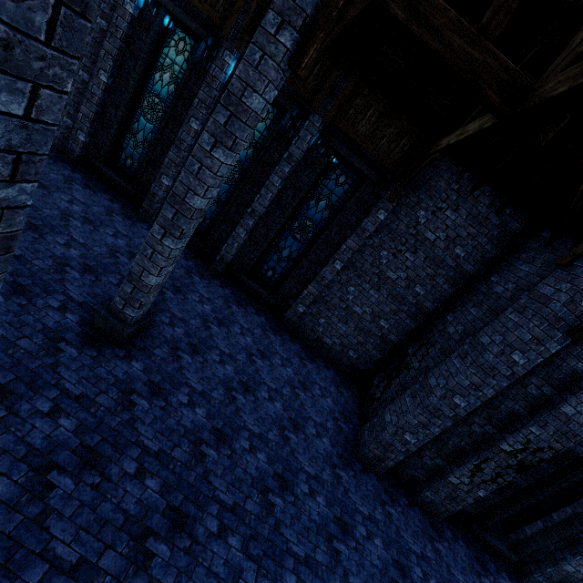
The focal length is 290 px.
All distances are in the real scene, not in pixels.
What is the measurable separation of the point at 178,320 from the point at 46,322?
2.61 meters

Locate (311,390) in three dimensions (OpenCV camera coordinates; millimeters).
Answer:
(568, 2866, 8453)

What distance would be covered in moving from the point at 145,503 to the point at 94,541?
0.66 m

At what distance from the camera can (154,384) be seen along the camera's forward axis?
18.0 feet

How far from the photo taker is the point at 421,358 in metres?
8.38

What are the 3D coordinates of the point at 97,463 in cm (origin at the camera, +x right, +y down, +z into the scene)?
(-269, 238, 404)

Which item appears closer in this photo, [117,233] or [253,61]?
[253,61]

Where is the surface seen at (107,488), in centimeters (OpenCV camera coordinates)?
(-247, 264, 390)

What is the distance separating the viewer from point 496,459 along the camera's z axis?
672 cm

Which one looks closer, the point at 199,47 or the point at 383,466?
the point at 383,466

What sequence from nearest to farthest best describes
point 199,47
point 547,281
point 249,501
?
point 249,501 < point 547,281 < point 199,47

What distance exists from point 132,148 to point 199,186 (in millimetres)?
7286

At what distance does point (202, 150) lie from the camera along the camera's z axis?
4.23m

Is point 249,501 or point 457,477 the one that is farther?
point 457,477

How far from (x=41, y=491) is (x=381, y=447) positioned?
6550 millimetres

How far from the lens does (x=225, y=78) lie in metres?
8.23

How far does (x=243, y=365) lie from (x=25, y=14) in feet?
22.6

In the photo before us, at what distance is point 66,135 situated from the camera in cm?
948

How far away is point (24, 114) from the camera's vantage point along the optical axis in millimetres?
1608

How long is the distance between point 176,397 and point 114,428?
1.20 meters

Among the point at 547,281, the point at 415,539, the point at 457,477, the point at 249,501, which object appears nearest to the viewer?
the point at 249,501

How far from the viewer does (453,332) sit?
7.92 m

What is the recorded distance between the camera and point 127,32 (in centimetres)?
825
